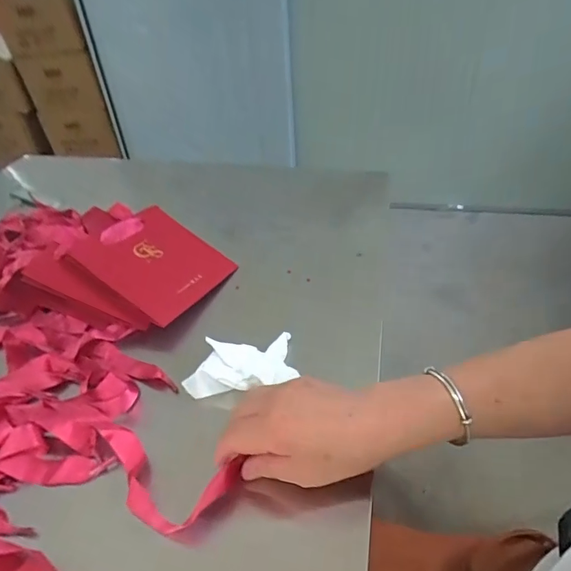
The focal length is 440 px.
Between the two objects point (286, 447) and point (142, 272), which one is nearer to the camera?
point (286, 447)

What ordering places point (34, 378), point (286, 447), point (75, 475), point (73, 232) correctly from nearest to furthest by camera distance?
point (286, 447) → point (75, 475) → point (34, 378) → point (73, 232)

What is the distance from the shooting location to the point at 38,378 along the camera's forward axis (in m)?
0.427

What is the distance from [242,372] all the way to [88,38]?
1960 millimetres

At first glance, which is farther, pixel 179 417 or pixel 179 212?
pixel 179 212

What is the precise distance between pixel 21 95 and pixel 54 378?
7.122 feet

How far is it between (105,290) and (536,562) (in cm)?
49.3

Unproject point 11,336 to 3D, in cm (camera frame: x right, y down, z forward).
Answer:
(-28.6, 5.3, 45.8)

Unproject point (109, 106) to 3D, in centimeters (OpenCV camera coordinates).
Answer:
(-81.6, -82.9, 203.9)

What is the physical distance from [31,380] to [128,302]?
0.116 meters

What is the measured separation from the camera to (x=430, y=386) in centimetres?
33.3

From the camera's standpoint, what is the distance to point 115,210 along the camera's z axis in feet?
1.856

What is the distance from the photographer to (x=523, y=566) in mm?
403

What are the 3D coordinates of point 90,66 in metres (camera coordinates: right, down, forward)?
(-0.847, -0.952, 1.909)

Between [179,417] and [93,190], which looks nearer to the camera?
[179,417]

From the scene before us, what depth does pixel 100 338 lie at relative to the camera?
0.460m

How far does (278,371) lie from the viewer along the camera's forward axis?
409 mm

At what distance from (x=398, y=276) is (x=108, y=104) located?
1.538 m

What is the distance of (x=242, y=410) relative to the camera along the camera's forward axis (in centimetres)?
32.9

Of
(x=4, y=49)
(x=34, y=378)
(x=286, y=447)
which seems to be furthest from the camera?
(x=4, y=49)

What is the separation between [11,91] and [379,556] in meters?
2.428

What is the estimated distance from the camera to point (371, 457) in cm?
30.6

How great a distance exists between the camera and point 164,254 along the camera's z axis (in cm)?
52.8
